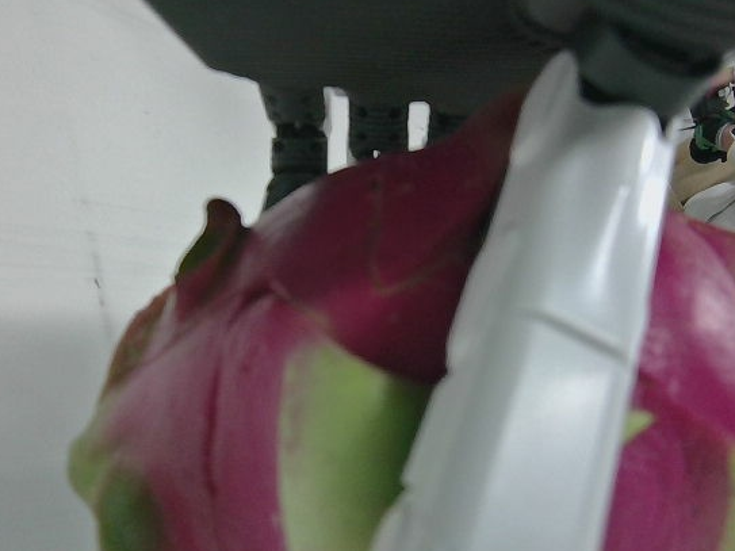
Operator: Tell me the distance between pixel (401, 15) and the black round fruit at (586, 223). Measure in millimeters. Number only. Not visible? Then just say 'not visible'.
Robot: not visible
